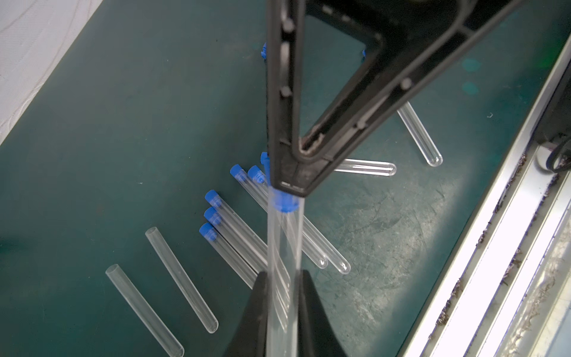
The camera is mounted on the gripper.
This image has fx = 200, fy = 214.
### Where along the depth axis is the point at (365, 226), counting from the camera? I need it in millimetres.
The point at (365, 226) sits about 222 mm away.

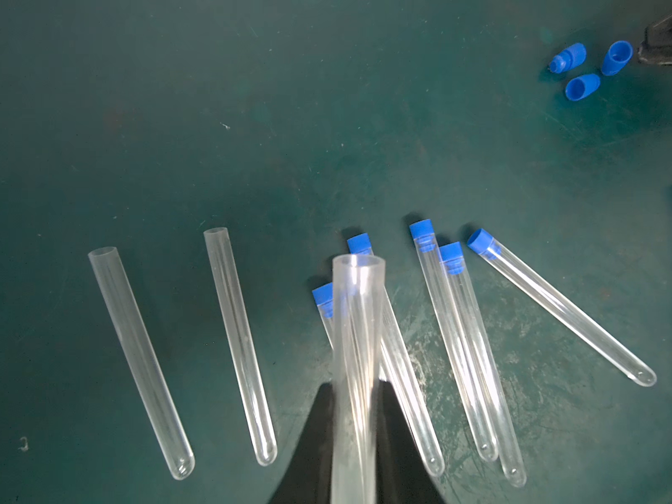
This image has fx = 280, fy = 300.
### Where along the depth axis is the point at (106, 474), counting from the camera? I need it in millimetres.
The point at (106, 474) sits about 191 mm away.

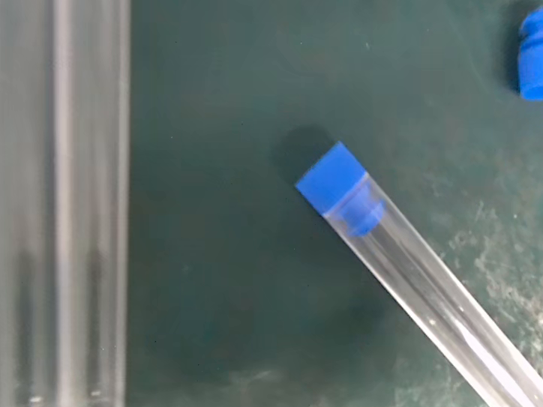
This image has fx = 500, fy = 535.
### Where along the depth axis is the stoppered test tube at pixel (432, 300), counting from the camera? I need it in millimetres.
The stoppered test tube at pixel (432, 300) sits about 130 mm away.

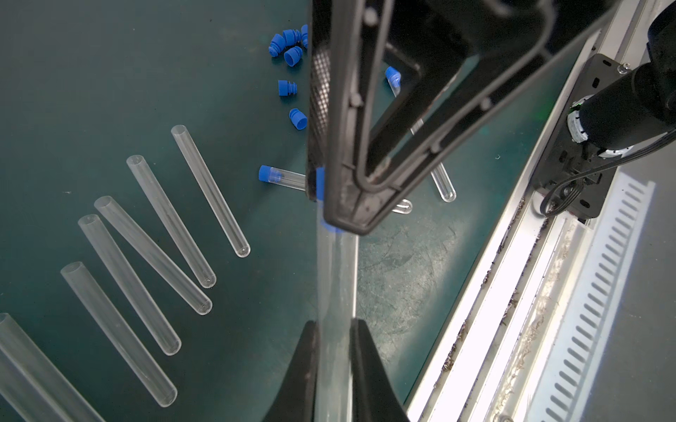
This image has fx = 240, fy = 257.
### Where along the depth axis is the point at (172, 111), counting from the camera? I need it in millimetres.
The point at (172, 111) sits about 262 mm away.

